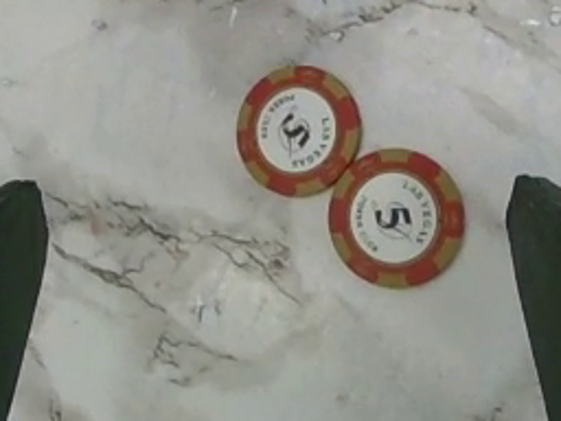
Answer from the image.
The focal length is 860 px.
The camera is separated from the red-ringed chip located at 395,205 by 24.9 centimeters.
Measured across, the red-ringed chip located at 395,205 comes to 3.9 centimeters.
